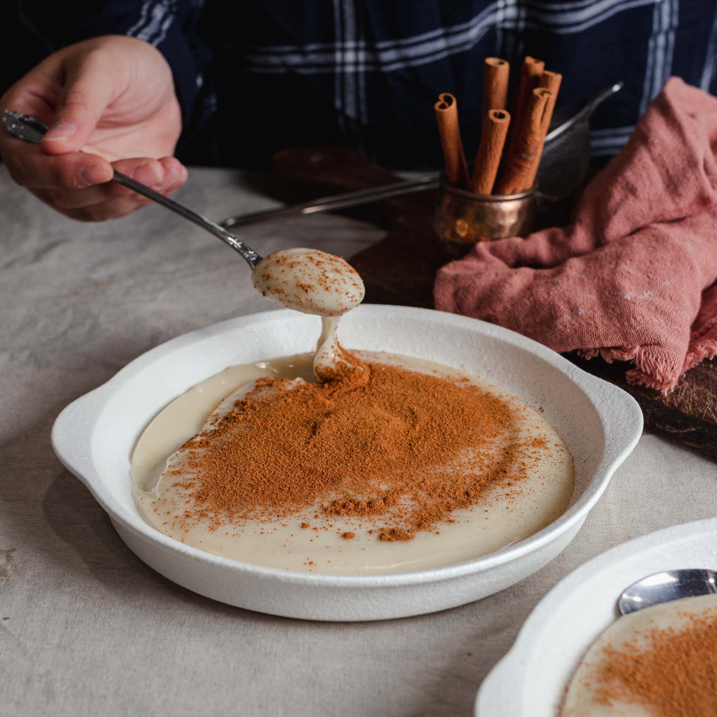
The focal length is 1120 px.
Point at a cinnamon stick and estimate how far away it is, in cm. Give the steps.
Location: (525, 146)
Opposite edges: (511, 193), (543, 87)
Size in the image = sqrt((543 - 511)**2 + (193 - 87)**2) = 111 px
Actual size ~ 5.1 cm
Depth = focal length * actual size / size in the image = 1120 * 5.1 / 111 = 51.5 cm
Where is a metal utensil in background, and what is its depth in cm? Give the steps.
Location: (548, 173)
Opposite edges: (221, 225), (588, 142)
Size in the image = sqrt((588 - 221)**2 + (225 - 142)**2) = 376 px
Actual size ~ 20.6 cm
Depth = focal length * actual size / size in the image = 1120 * 20.6 / 376 = 61.4 cm
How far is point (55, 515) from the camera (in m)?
0.428
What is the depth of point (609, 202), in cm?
52.2
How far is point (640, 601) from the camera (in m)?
0.372
